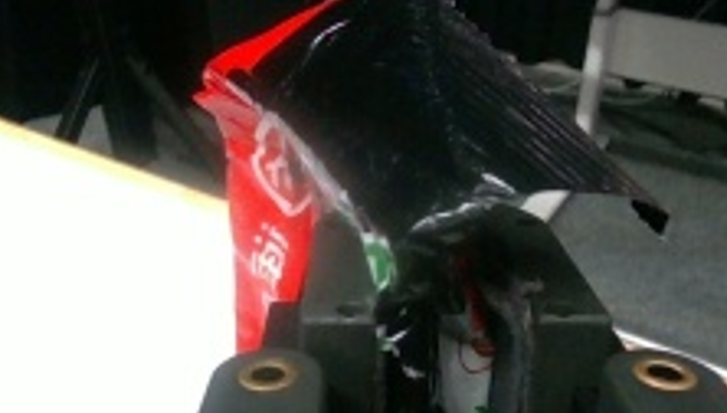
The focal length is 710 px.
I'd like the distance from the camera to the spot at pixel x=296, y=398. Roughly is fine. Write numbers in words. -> sixty-eight millimetres
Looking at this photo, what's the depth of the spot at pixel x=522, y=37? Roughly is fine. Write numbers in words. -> two thousand two hundred thirty millimetres
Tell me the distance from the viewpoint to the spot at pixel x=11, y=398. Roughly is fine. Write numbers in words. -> three hundred ninety-three millimetres
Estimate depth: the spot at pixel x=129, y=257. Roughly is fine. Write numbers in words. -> four hundred ninety-seven millimetres
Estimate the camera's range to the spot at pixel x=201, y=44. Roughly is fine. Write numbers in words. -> one thousand five hundred eighty millimetres
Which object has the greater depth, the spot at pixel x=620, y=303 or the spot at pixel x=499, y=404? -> the spot at pixel x=620, y=303
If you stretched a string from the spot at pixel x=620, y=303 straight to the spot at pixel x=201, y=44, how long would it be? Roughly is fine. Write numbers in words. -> one thousand thirty-seven millimetres
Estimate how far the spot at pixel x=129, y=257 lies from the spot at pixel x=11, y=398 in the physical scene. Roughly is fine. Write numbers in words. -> one hundred thirty-one millimetres
